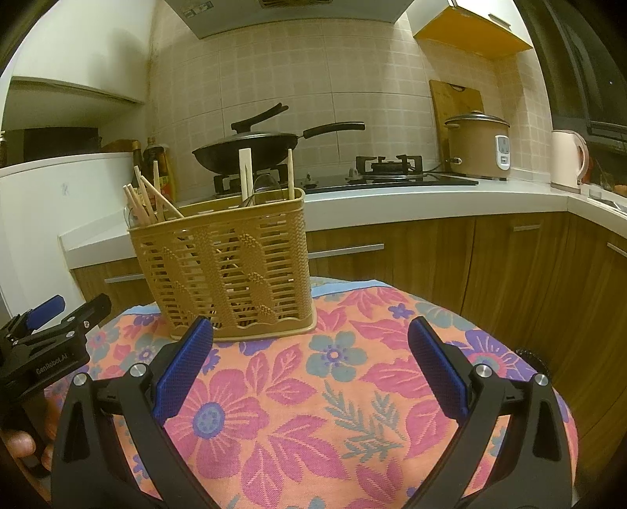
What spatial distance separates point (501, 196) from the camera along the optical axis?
0.39 m

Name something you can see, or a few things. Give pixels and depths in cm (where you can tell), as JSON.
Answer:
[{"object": "beige rice cooker", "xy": [476, 145], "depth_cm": 62.6}, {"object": "cream electric kettle", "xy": [568, 159]}, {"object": "flat wooden utensil", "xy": [246, 172], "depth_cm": 25.3}, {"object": "wooden chopping board", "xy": [457, 102], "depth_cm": 80.2}]

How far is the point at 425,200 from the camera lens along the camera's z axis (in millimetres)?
388

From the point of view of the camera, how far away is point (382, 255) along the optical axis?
1.431ft

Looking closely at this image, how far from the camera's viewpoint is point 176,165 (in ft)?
2.84

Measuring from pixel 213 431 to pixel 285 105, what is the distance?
100.4 cm

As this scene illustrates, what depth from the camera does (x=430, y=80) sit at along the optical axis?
0.79 metres

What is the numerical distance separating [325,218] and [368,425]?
31.1 centimetres

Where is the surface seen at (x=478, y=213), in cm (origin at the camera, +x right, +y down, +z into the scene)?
(33.9, -8.5, 40.3)

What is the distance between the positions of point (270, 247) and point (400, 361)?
16.2 centimetres

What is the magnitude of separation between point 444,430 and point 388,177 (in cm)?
59.0

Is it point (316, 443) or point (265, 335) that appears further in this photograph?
point (265, 335)

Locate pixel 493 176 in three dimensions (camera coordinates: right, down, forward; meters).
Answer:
(0.636, -0.278, 0.637)

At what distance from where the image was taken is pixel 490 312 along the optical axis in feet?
1.75

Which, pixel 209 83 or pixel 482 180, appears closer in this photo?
pixel 482 180

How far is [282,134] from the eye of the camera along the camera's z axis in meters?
0.56

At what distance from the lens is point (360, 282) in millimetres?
337

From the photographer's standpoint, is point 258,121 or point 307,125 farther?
point 307,125
